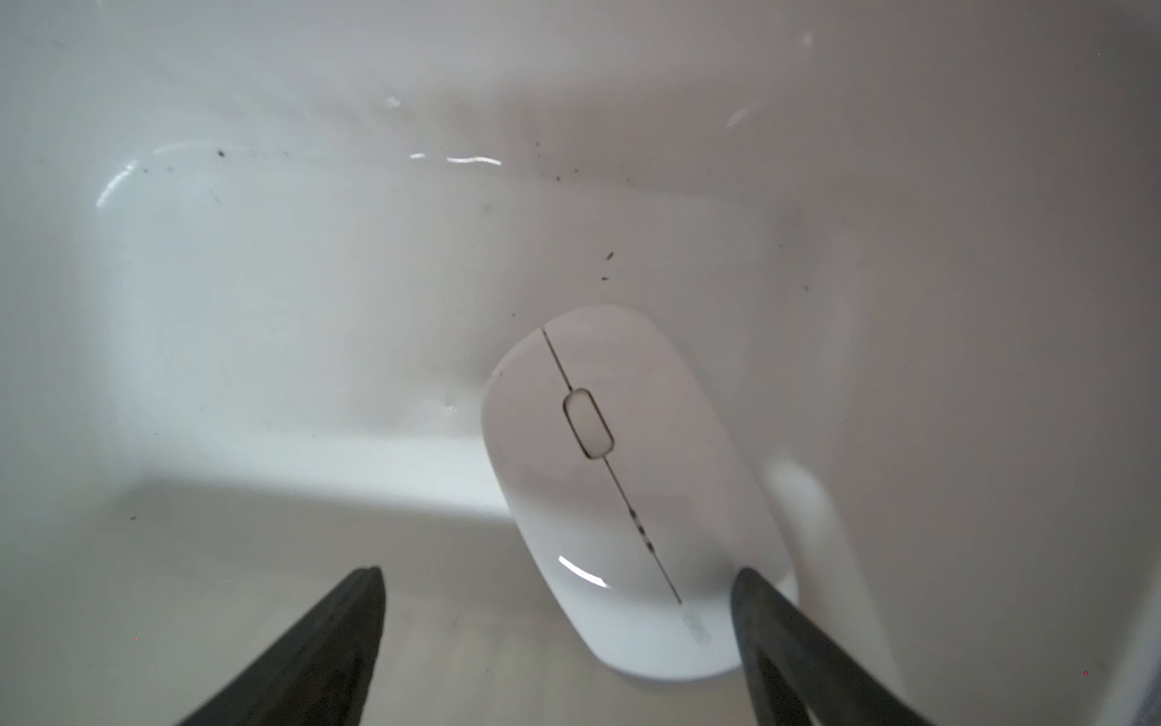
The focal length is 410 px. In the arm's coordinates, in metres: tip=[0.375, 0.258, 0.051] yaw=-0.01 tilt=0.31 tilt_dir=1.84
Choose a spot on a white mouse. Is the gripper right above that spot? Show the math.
White mouse: pixel (635, 497)
Where the gripper would land: (562, 566)
Gap right in the image ~ 0.017 m
Gap up in the image ~ 0.018 m
Image right, in the arm's axes = (cos(yaw), sin(yaw)) = (cos(-0.01), sin(-0.01)) = (1.000, -0.010)
Image up, in the arm's axes = (-sin(yaw), cos(yaw)) = (0.010, 1.000)
Move = gap right * image right + gap up * image up = 0.017 * (1.000, -0.010) + 0.018 * (0.010, 1.000) = (0.017, 0.018) m
Goal = tip + move = (0.375, 0.258) + (0.017, 0.018) = (0.392, 0.276) m
Distance to move = sqrt(0.017**2 + 0.018**2) = 0.025 m
Lined up (within 0.02 m)? 0.025 >= 0.02, so no
